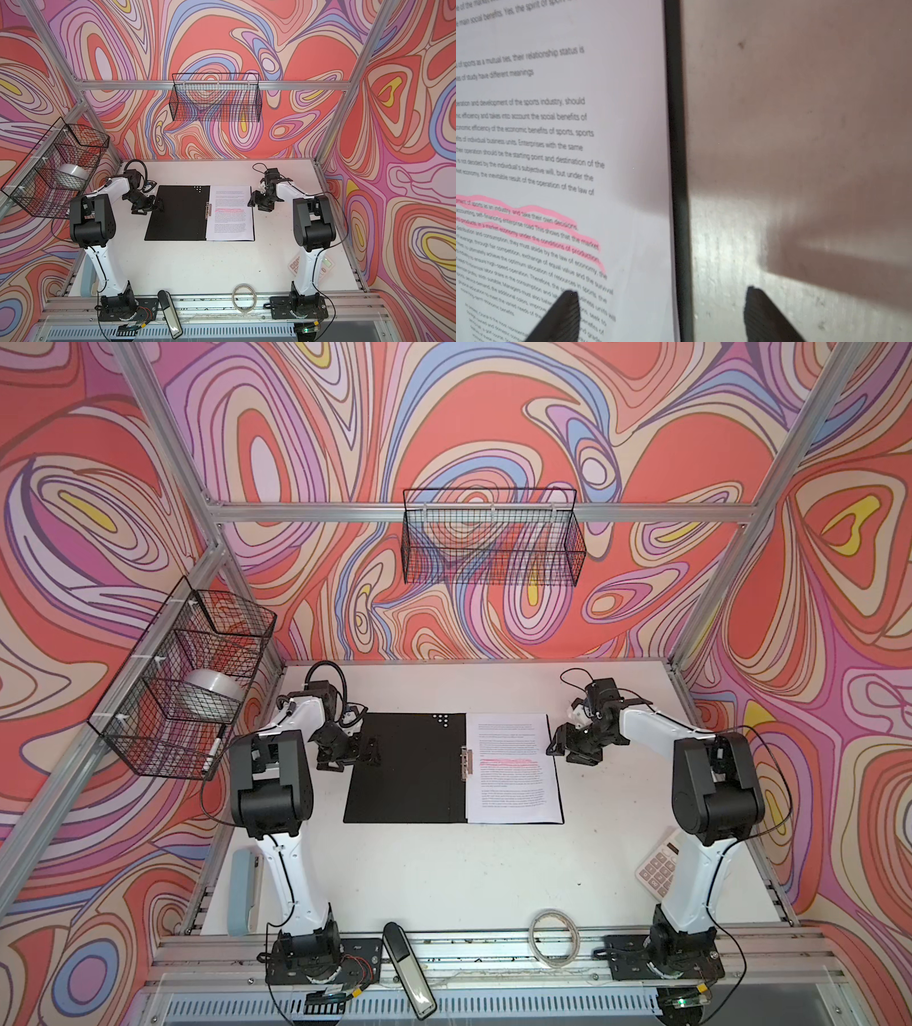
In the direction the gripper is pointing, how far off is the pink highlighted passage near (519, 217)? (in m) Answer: 0.069 meters
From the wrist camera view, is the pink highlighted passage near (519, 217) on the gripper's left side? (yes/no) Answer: yes
